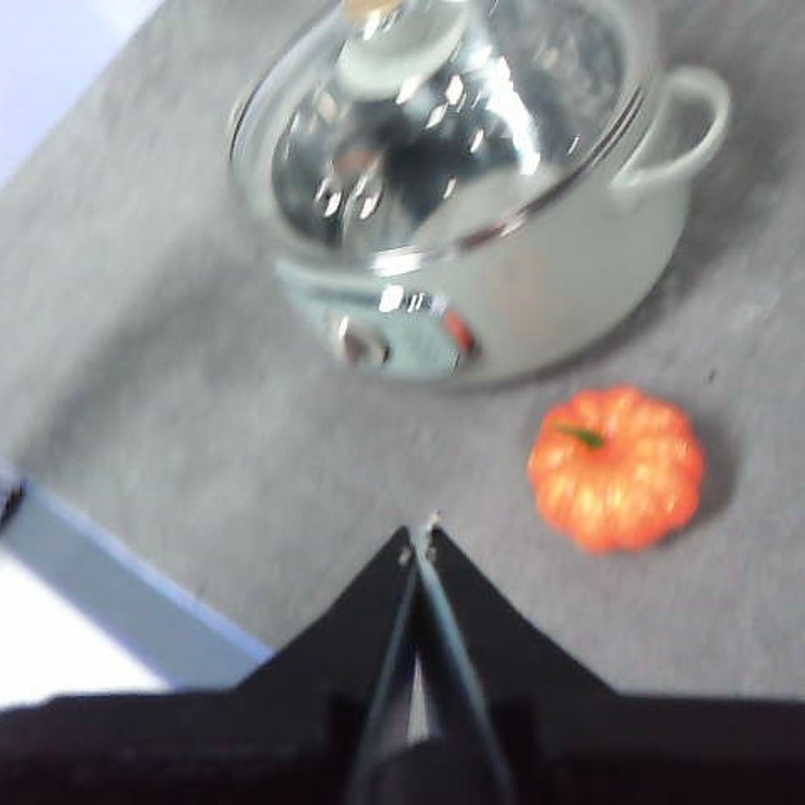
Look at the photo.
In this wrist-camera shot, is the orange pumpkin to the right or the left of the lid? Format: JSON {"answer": "right"}
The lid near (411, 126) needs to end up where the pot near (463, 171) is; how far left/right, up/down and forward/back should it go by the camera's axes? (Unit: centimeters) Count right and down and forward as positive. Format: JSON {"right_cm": 3.7, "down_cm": 2.2, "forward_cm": 2.7}
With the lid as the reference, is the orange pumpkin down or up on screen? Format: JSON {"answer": "down"}
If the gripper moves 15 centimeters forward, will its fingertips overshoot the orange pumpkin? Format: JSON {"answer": false}
